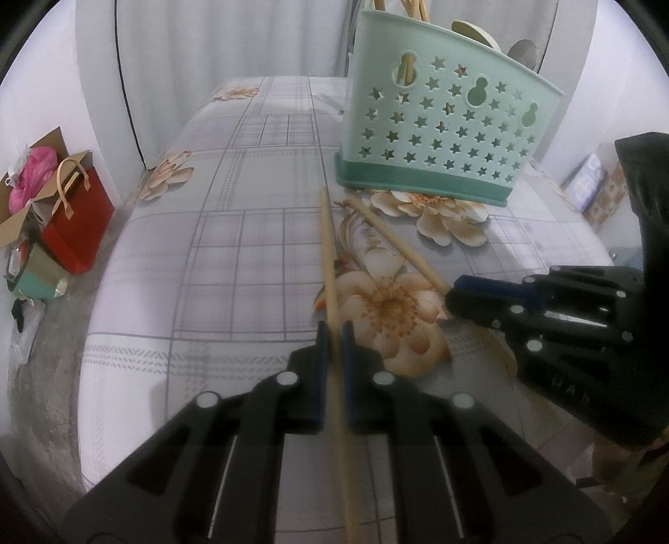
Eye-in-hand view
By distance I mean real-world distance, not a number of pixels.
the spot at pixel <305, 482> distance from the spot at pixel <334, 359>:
6.5cm
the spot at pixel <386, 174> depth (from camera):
20.2cm
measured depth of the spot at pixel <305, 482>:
8.5cm
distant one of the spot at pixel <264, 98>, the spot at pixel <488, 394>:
The spot at pixel <264, 98>
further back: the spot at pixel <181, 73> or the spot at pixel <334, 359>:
The spot at pixel <181, 73>
